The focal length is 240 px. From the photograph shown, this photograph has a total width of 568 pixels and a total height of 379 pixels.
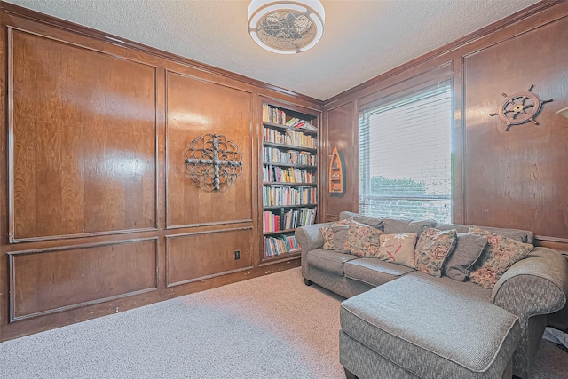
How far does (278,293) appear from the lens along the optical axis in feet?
8.69

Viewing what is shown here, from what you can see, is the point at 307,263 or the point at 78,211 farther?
the point at 307,263

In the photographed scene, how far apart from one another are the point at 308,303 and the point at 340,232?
85 cm

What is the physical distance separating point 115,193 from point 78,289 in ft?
2.90

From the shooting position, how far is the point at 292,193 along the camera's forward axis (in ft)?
11.8

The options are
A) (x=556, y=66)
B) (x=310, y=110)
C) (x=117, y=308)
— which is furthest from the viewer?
(x=310, y=110)

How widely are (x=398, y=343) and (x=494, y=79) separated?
2392mm

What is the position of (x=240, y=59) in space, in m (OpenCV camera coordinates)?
(-0.48, -1.42, 2.64)

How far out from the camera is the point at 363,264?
2.22 metres

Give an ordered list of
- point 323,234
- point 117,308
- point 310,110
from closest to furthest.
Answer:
point 117,308 < point 323,234 < point 310,110

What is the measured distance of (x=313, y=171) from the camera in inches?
155

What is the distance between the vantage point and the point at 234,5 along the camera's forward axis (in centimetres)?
184

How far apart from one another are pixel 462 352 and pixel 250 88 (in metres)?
3.16

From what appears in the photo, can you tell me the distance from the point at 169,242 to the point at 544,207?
3.36 metres

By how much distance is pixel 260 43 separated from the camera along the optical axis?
1.93 m

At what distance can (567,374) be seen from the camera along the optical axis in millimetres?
1425

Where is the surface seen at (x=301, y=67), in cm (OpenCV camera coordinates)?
(20, -141, 280)

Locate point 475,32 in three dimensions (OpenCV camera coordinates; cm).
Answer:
(176, -144, 222)

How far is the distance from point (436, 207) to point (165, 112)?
10.0 feet

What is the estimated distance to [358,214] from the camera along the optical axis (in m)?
3.19

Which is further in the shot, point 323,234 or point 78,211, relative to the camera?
point 323,234

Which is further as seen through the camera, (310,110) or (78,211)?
(310,110)

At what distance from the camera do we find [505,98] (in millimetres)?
2098
